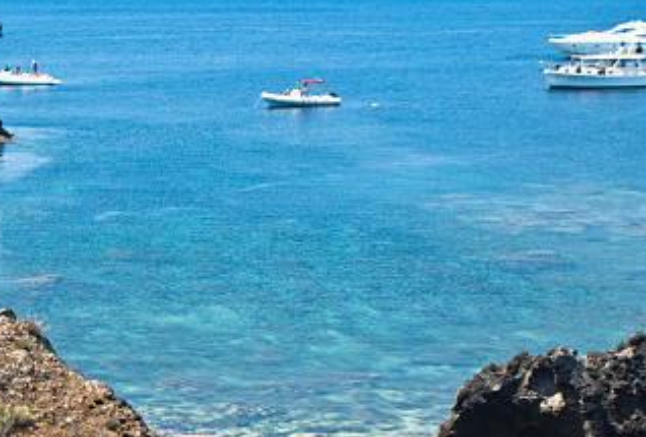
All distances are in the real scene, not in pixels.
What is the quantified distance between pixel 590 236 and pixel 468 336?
16.6 m

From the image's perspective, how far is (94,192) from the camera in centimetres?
6430

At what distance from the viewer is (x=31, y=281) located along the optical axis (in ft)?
147

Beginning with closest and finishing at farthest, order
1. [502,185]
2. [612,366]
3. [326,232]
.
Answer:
[612,366] → [326,232] → [502,185]

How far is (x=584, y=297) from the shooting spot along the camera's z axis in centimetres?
4243

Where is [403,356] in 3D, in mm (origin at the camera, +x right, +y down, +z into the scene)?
(2261, 3902, 35850)

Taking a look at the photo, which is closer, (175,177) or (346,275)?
(346,275)

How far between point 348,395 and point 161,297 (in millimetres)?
12108

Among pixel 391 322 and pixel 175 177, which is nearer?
pixel 391 322

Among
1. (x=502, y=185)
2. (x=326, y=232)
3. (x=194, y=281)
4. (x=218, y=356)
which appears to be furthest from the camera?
(x=502, y=185)

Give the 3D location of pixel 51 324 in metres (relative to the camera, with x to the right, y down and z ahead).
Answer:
(-8.43, 3.28, 39.05)

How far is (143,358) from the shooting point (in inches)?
1397

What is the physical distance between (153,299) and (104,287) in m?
2.51

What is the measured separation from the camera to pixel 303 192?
64.8m

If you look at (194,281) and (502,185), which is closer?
(194,281)

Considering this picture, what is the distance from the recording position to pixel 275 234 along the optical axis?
5381 centimetres

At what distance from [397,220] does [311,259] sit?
349 inches

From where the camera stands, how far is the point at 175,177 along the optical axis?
69.4m

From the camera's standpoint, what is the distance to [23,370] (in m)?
11.8

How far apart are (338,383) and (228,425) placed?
172 inches

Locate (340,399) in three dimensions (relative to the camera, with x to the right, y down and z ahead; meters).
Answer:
(0.43, 4.57, 31.99)

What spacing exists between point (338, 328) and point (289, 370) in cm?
457

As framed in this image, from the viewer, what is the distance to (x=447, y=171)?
72123mm
